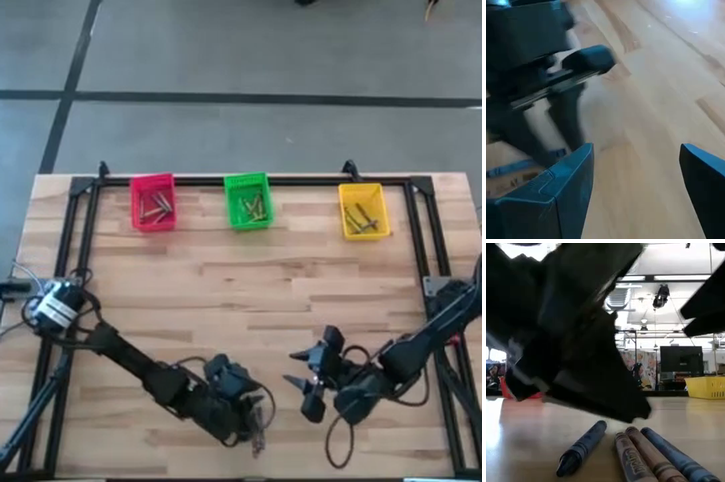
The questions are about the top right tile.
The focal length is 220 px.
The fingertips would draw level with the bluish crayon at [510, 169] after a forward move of 9.6cm.
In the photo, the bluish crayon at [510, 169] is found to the left of the gripper.
